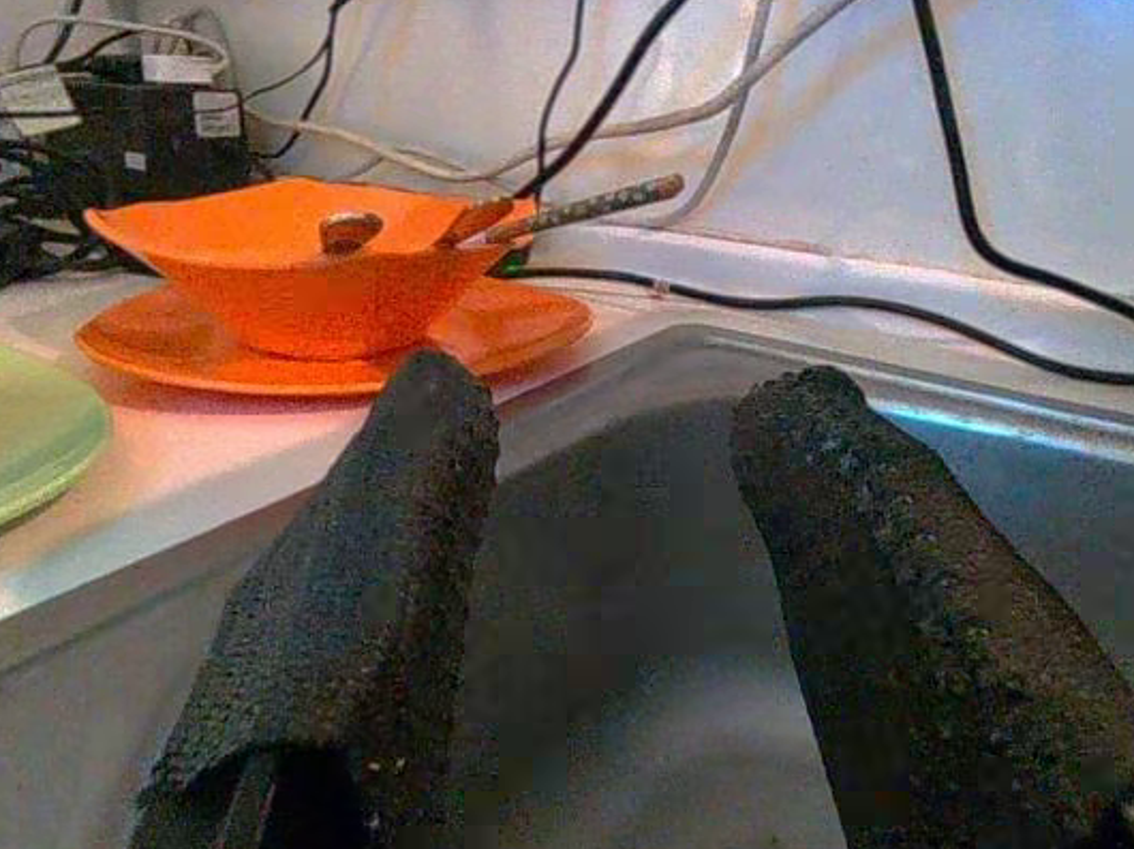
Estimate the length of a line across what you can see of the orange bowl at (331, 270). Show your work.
True span ≈ 13.7 cm
Edge pixels: (125, 250), (470, 285)
Apparent span = √((470 − 125)² + (285 − 250)²) = 347 px
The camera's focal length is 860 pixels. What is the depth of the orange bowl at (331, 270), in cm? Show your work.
Depth = focal length × true span ÷ apparent span = 860 × 13.7 ÷ 347 = 34.0 cm
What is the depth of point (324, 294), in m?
0.33
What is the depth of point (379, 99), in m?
0.64
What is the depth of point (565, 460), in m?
0.33
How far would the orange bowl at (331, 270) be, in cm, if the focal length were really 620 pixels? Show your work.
Depth = focal length × true span ÷ apparent span = 620 × 13.7 ÷ 347 = 24.5 cm
